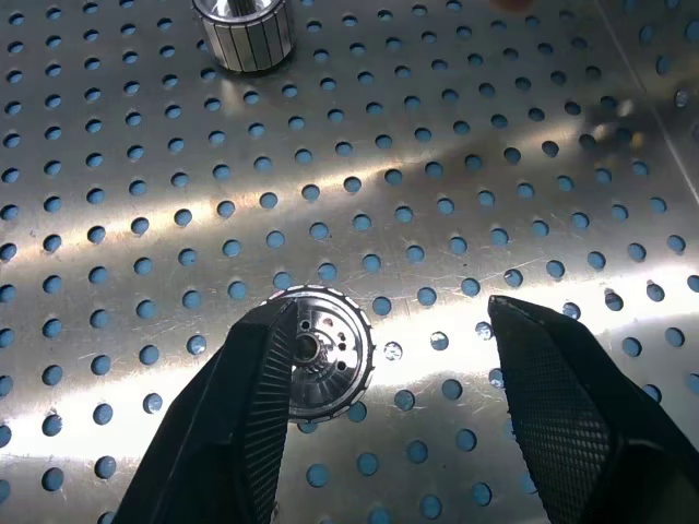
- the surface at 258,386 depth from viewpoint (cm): 7
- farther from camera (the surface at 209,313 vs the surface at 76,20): surface at 76,20
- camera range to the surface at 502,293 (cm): 17
